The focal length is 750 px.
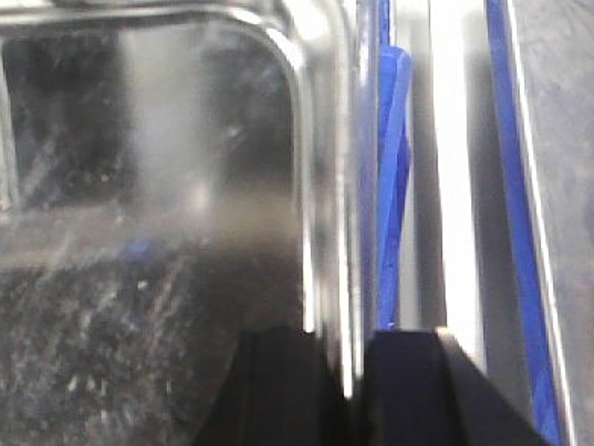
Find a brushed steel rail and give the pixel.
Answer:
[590,220]

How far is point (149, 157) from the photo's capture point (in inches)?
8.23

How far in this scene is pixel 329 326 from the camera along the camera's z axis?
12.3 centimetres

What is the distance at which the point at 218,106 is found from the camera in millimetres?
206

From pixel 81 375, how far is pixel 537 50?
178 mm

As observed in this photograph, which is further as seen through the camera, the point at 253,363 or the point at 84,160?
the point at 84,160

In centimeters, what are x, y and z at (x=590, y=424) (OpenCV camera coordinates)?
(7.4, 5.1, 19.1)

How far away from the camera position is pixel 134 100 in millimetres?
213

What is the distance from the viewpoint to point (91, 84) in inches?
8.51

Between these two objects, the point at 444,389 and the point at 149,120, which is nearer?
the point at 444,389

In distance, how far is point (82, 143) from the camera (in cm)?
21.5

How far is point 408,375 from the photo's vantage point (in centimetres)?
10.3

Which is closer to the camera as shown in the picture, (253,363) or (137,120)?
(253,363)

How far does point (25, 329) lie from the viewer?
201mm

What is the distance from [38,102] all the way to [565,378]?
165mm

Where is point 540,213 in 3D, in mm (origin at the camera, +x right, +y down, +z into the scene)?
(73, -3, 223)

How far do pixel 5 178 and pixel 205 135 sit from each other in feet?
0.197

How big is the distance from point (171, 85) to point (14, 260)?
6.4 cm
